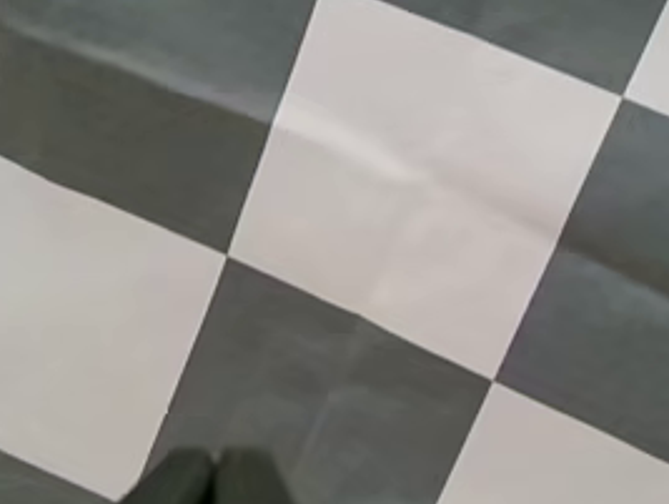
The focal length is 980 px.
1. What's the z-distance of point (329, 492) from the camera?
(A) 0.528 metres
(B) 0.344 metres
A
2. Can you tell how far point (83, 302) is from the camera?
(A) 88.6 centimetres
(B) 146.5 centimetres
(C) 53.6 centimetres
C
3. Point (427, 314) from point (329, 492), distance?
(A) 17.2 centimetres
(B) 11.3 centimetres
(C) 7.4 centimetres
B
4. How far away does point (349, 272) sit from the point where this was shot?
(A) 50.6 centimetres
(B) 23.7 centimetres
A
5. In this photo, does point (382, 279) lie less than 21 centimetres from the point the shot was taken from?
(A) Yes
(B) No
B
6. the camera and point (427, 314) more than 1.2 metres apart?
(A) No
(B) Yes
A
